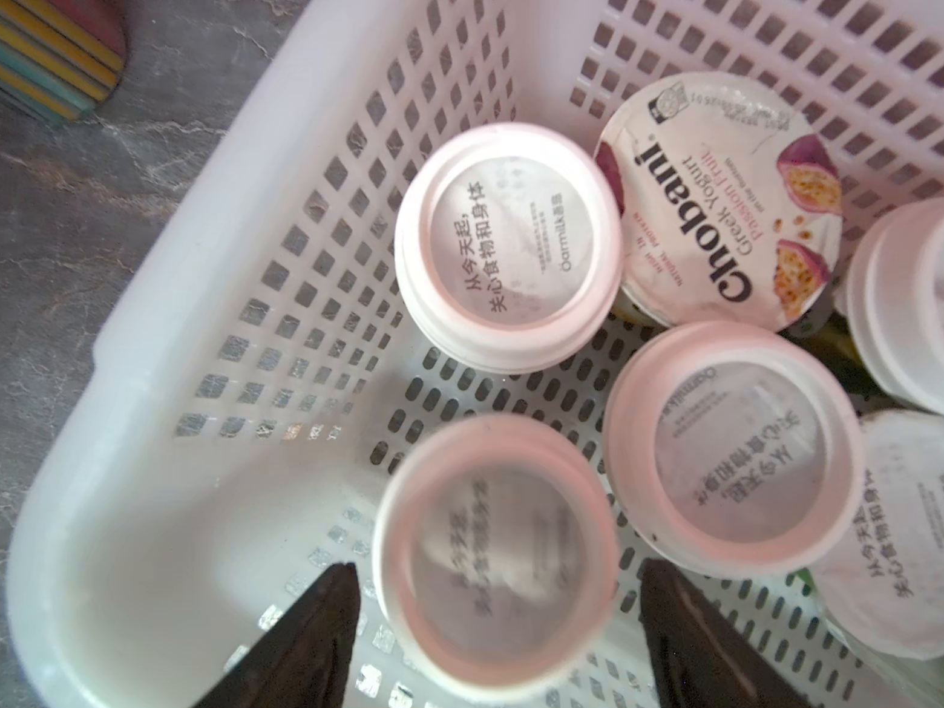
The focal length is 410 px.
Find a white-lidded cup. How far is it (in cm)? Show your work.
Location: (508, 243)
Endpoints: (396, 259), (621, 237)
Size in pixels = sqrt((621 - 396)^2 + (259 - 237)^2) = 226 px
Actual size ≈ 6.6 cm
Depth = focal length * actual size / size in pixels = 410 * 6.6 / 226 = 12.0 cm
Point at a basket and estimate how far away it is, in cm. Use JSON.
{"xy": [269, 386], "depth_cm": 11.7}
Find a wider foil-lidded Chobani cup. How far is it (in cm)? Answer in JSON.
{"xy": [713, 160], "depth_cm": 15.2}
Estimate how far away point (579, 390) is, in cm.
19.8
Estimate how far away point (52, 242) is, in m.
0.19
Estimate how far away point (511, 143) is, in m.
0.12
